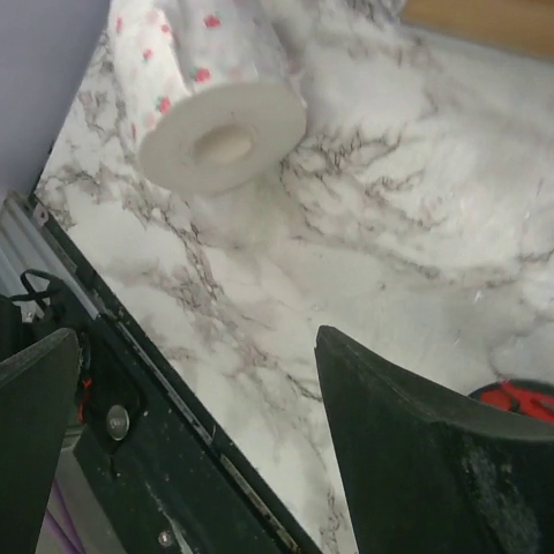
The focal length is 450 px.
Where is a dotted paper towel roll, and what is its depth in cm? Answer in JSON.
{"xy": [217, 112], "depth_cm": 26.4}
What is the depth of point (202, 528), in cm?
32.9
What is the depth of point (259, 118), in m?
0.280
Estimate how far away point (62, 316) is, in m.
0.473
